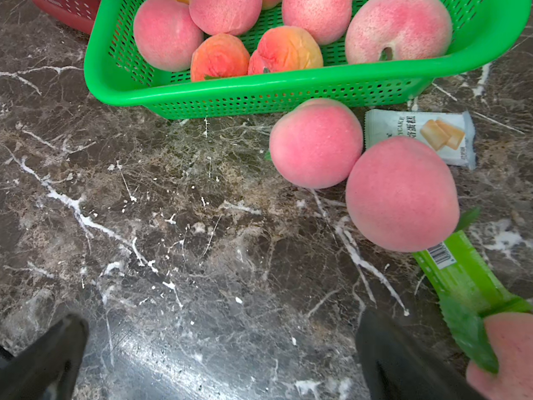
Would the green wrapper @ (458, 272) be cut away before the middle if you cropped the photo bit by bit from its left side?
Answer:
no
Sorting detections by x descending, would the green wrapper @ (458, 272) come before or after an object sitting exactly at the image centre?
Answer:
before
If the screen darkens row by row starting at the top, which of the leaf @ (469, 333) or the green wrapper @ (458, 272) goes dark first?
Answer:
the green wrapper
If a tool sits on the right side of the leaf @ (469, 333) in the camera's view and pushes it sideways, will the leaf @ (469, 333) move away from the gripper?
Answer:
no
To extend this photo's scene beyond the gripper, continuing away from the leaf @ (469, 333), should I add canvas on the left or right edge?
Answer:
left
